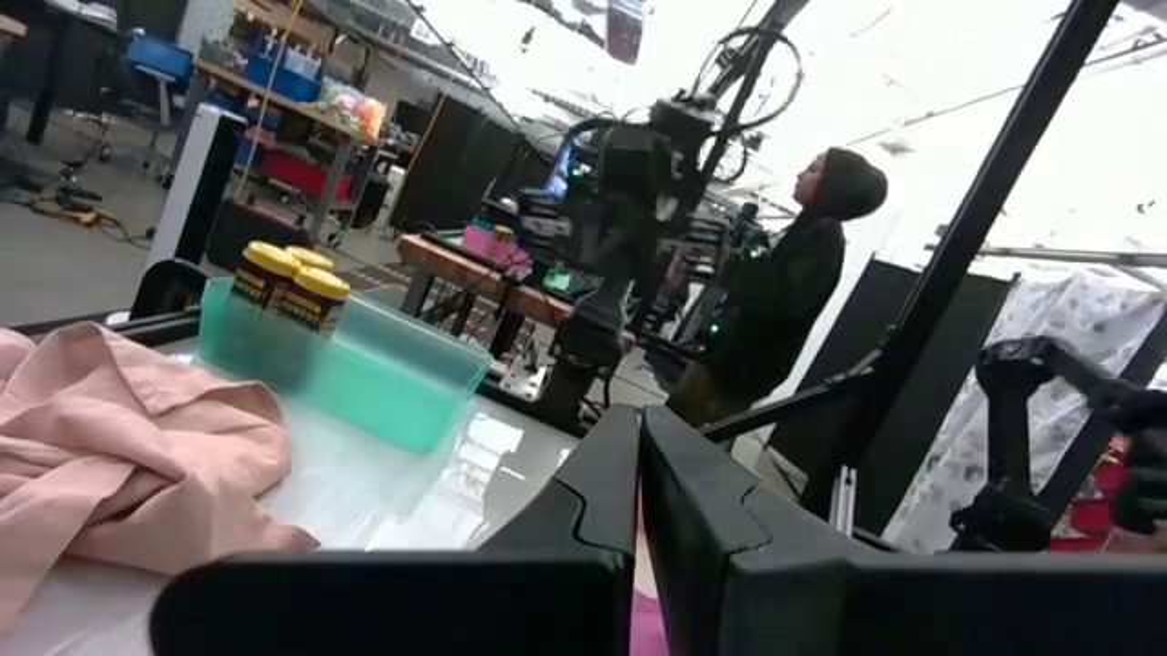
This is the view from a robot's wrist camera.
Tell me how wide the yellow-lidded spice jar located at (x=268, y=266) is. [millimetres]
50 millimetres
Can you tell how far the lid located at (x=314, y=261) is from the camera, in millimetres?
582 millimetres
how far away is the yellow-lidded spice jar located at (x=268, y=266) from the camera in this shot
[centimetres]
53.1 centimetres
